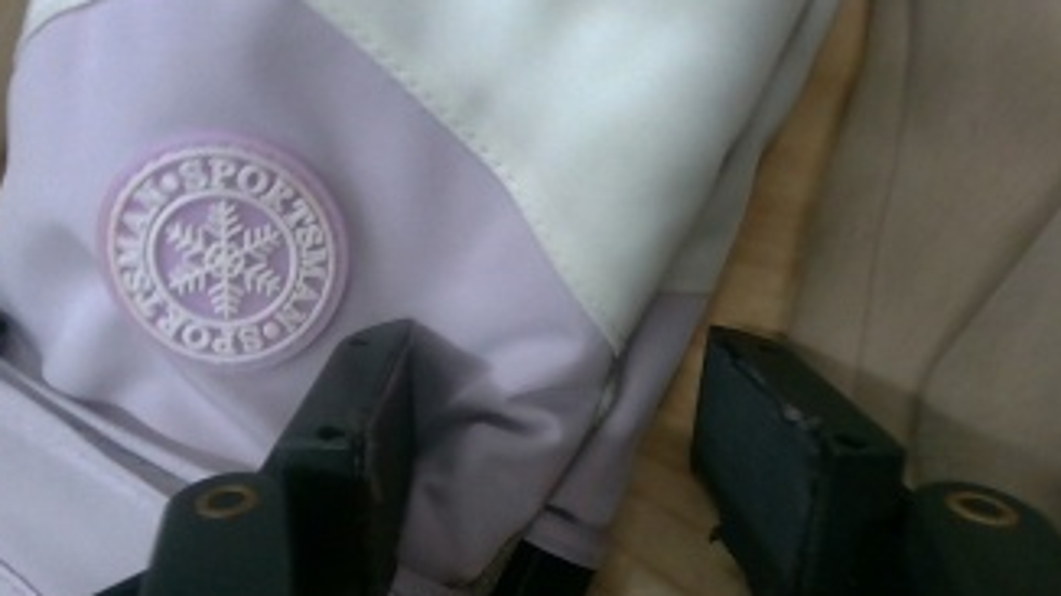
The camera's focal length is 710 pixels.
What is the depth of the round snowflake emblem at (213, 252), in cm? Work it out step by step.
Real span ≈ 3.3 cm
Edges: (105, 252), (343, 252)
Span in the image = 343 − 105 = 238 px
Distance = focal length × real span ÷ span in the image = 710 × 3.3 ÷ 238 = 9.8 cm
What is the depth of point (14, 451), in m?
0.103
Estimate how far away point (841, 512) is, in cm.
6.7
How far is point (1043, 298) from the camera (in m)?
0.092
